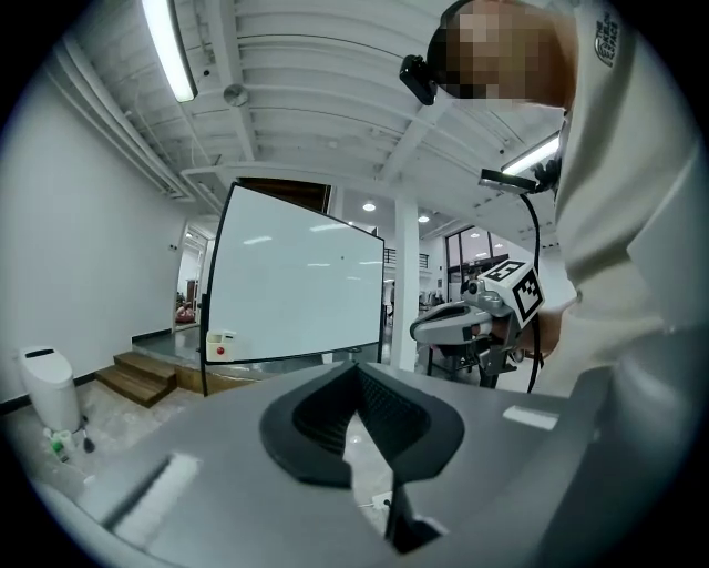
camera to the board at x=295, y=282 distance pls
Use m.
It's about 0.903 meters away.
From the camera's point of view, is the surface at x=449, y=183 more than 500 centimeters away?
nope
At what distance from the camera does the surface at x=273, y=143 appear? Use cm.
Depth: 155.3 centimeters.
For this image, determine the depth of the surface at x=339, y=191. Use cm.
That's 227.9 centimeters.
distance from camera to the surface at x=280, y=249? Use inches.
Around 33.6 inches.
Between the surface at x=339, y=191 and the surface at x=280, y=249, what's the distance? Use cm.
Best guess: 184.0 centimeters.
